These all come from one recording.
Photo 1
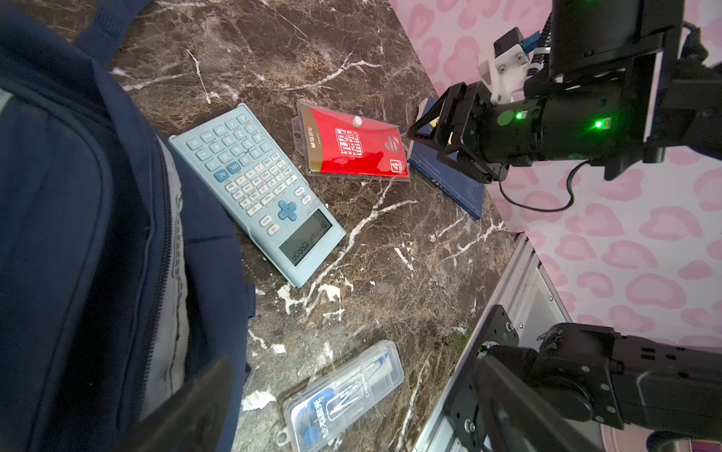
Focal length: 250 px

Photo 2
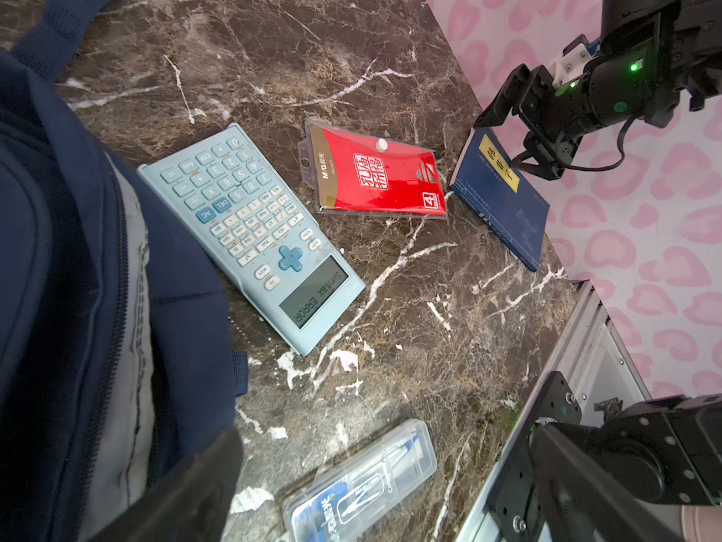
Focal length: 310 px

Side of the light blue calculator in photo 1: left.
